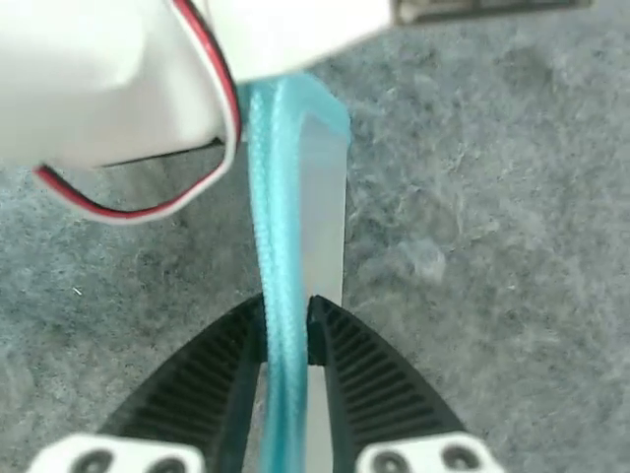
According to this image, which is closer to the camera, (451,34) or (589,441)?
(451,34)

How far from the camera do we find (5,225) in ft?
0.647

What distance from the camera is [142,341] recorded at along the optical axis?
0.694 feet

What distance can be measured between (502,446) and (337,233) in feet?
0.481

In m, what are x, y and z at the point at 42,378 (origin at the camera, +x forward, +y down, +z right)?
(0.210, 0.067, -0.134)

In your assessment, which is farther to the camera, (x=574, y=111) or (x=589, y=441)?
(x=589, y=441)

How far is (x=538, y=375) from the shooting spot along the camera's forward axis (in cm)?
23.2

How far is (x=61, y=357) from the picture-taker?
0.686 ft

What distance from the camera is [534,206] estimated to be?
219mm

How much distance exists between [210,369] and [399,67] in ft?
0.527

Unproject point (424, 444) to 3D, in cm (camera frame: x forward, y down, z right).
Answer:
(7.6, 3.5, 1.7)

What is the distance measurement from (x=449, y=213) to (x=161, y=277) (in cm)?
14.0

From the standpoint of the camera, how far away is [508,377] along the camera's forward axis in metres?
0.231

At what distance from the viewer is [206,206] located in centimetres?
20.4

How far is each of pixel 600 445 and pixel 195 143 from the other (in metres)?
0.264

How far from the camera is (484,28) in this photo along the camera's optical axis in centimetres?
20.5

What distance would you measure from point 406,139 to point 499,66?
0.180 feet

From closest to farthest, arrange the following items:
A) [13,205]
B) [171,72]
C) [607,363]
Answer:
[171,72]
[13,205]
[607,363]

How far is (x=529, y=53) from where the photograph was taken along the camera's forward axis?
20.8cm

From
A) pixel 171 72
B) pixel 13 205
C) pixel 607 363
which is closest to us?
pixel 171 72

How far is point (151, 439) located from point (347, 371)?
43 mm

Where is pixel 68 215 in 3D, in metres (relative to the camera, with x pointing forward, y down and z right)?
(0.199, -0.010, -0.115)

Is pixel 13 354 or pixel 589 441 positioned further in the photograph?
pixel 589 441
